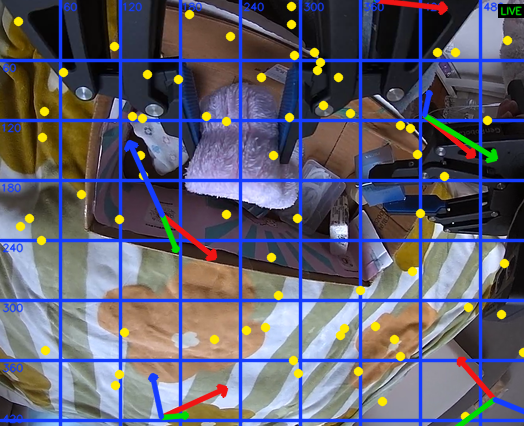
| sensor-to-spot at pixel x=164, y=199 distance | 21.9 centimeters |
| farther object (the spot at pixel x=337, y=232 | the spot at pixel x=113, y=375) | The spot at pixel x=113, y=375 |
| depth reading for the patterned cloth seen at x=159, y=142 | 18.1 centimeters |
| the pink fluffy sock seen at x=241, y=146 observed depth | 10.8 centimeters |
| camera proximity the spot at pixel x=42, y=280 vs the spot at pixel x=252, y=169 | The spot at pixel x=252, y=169 |
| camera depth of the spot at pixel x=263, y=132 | 11.2 centimeters |
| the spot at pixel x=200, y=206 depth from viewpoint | 23.2 centimeters |
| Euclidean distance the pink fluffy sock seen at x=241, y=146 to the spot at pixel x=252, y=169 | 1.2 centimeters |
